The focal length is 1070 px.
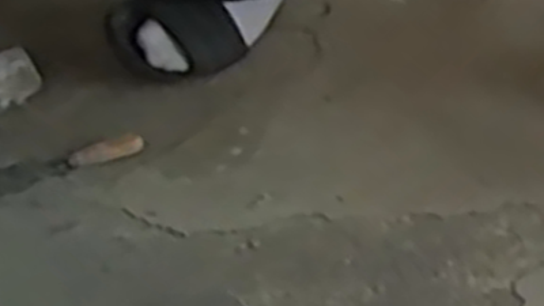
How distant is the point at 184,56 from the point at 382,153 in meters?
0.28

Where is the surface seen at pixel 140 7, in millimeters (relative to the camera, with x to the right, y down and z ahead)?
(-161, -179, 1340)

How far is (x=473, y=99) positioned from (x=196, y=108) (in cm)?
33.2

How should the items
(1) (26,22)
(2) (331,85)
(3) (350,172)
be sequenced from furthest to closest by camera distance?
(1) (26,22) → (2) (331,85) → (3) (350,172)

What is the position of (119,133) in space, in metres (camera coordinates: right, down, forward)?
(-0.178, -0.022, 1.269)

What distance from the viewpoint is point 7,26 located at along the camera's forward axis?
60.22 inches

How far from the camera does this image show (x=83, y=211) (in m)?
1.18

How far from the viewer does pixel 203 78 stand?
4.402ft

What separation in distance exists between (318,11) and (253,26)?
10.3 centimetres

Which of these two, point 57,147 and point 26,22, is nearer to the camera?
point 57,147

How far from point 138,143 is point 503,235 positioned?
0.43 m

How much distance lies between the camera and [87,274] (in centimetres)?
110.5

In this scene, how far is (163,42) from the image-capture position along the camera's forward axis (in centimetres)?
130.4

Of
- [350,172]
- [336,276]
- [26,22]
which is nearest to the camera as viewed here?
[336,276]

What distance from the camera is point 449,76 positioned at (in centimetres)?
130.5

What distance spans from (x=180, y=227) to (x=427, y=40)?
1.445 ft

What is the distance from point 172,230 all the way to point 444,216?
288 mm

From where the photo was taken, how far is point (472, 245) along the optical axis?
42.64 inches

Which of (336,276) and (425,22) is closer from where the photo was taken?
(336,276)

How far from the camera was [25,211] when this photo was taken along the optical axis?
1.19 metres

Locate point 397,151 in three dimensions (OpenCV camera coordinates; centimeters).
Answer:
(14.1, -0.2, 119.7)

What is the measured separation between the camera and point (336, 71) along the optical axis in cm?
133.1
